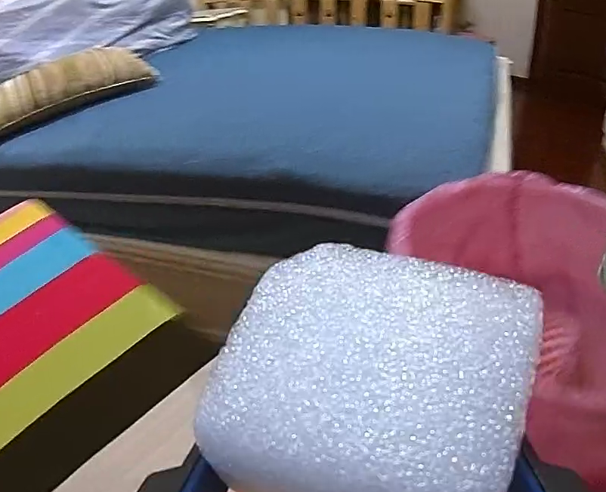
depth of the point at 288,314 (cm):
10.2
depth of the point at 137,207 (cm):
84.4
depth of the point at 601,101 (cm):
292.2
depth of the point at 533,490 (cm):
7.3
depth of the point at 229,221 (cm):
79.0
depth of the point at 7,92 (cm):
103.3
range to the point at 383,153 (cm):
74.0
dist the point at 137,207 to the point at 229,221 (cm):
19.8
